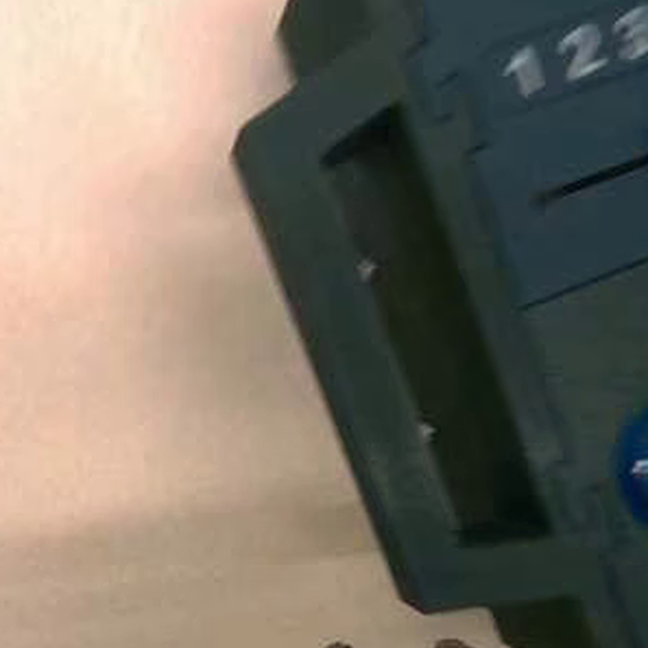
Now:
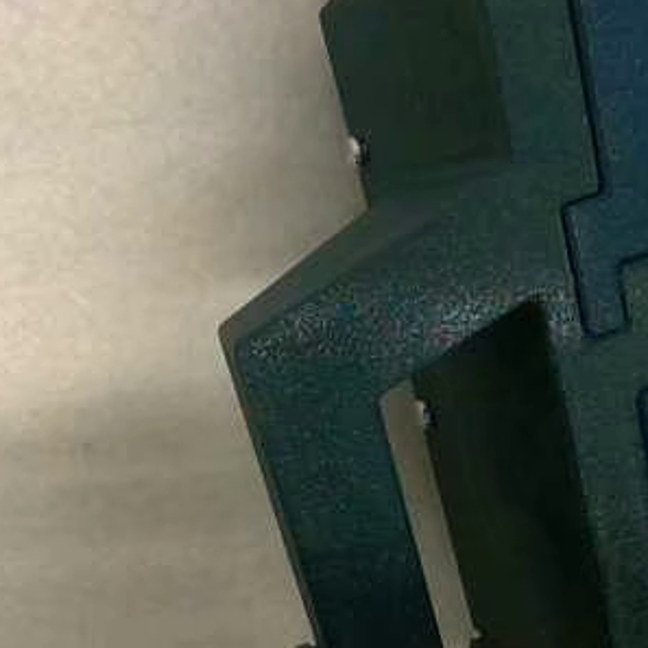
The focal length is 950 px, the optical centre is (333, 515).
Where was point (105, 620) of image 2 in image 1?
[165, 446]
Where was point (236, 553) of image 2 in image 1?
[252, 393]
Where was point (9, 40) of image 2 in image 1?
[88, 64]
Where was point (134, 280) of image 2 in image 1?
[172, 207]
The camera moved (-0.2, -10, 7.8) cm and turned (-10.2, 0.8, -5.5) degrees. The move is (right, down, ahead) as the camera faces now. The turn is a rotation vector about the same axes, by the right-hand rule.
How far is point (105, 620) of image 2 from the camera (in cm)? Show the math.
In image 1: (165, 446)
Lens distortion: small
With the camera's turn undone = (165, 446) rotated by (10.2, -0.8, 5.5) degrees = (162, 254)
Parallax in y = 254 - 620 = -366 px
Pixels from centre = 254 - 515 = -261 px
Depth = (focal length * move down - pixels from centre * move ahead) / parallax = (950 * (-10) - (-261) * 7.8) / (-366) = (-9500 - (-2035.8)) / (-366) = -7464.2 / (-366) = 20.4 cm
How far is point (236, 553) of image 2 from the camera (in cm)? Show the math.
In image 1: (252, 393)
Lens distortion: small
With the camera's turn undone = (252, 393) rotated by (10.2, -0.8, 5.5) degrees = (256, 207)
Parallax in y = 207 - 553 = -346 px
Pixels from centre = 207 - 515 = -308 px
Depth = (focal length * move down - pixels from centre * move ahead) / parallax = (950 * (-10) - (-308) * 7.8) / (-346) = (-9500 - (-2402.4)) / (-346) = -7097.6 / (-346) = 20.5 cm
